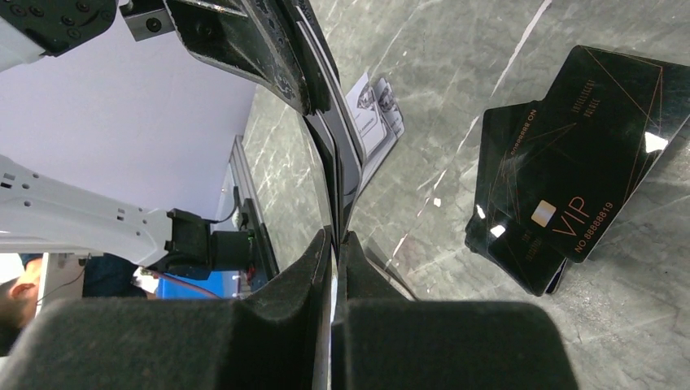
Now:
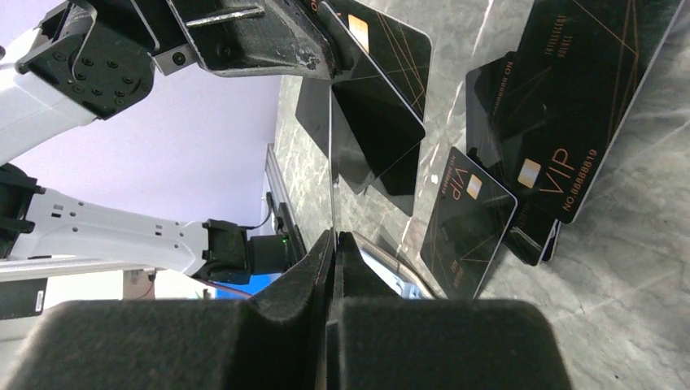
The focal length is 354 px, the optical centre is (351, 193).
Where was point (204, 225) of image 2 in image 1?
[169, 214]
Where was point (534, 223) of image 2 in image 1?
[541, 258]
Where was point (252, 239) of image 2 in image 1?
[215, 233]
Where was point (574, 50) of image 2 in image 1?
[601, 113]
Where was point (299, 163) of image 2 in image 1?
[275, 161]
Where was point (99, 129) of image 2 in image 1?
[46, 90]
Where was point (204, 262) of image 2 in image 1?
[166, 253]
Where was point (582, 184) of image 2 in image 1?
[595, 230]
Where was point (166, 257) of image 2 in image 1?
[125, 244]
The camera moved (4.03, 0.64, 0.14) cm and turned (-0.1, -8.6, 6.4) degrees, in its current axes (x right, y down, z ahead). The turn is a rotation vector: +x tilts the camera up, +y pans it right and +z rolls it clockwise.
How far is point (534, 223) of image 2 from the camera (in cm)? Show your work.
Same point in image 1: (541, 258)
Lens distortion: small
Corrected for the turn = (541, 258) rotated by (0.1, 8.6, -6.4) degrees = (623, 237)
Disparity in x = 623 - 534 = 89 px
Pixels from centre = 623 - 351 = 272 px
Depth = (focal length · move right - pixels from centre · move ahead) / disparity = (354 · 4.03 - 272 · 0.14) / 89 = (1426.62 - 38.08) / 89 = 1388.54 / 89 = 15.6 cm
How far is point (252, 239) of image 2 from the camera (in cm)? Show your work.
Same point in image 1: (215, 233)
Lens distortion: small
Corrected for the turn = (215, 233) rotated by (0.1, 8.6, -6.4) degrees = (278, 242)
Disparity in x = 278 - 252 = 26 px
Pixels from centre = 278 - 351 = -73 px
Depth = (focal length · move right - pixels from centre · move ahead) / disparity = (354 · 4.03 - (-73) · 0.14) / 26 = (1426.62 - (-10.22)) / 26 = 1436.84 / 26 = 55.3 cm
